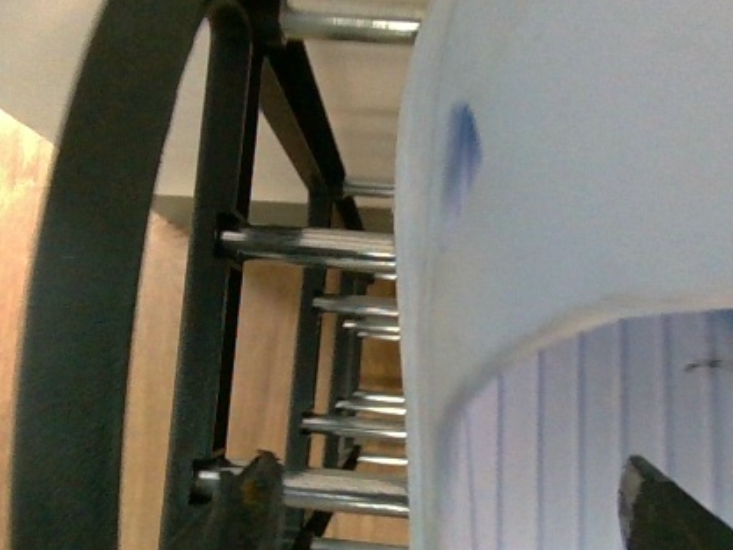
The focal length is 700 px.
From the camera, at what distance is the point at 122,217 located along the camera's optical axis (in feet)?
0.368

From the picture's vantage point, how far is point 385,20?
0.559 ft

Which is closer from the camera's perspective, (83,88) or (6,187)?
(83,88)

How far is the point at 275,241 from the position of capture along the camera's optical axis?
0.534ft

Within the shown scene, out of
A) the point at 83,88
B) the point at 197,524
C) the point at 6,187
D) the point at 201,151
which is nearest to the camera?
the point at 197,524

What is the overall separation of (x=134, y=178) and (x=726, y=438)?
5.25 inches

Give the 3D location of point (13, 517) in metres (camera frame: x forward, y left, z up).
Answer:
(0.104, 0.053, -0.037)

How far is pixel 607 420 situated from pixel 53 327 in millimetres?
115

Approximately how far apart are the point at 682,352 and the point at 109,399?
0.395 ft

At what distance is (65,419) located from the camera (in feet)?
0.345

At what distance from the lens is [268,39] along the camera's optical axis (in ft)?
0.563

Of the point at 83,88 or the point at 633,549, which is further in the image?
the point at 83,88

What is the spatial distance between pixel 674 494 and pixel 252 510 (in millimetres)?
52

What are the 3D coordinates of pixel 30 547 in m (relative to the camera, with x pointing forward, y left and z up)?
(0.103, 0.050, -0.041)

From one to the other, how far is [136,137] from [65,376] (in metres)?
0.040

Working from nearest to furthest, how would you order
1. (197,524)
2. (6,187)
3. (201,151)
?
(197,524) < (201,151) < (6,187)

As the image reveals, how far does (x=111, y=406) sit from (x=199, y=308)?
0.055 metres

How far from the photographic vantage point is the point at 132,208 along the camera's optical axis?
0.113m

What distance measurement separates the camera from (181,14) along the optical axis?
0.422 ft

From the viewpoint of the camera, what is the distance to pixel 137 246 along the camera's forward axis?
111mm

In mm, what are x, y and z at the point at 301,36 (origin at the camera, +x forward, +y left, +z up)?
(173, 16, 57)

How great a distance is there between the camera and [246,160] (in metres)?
0.169
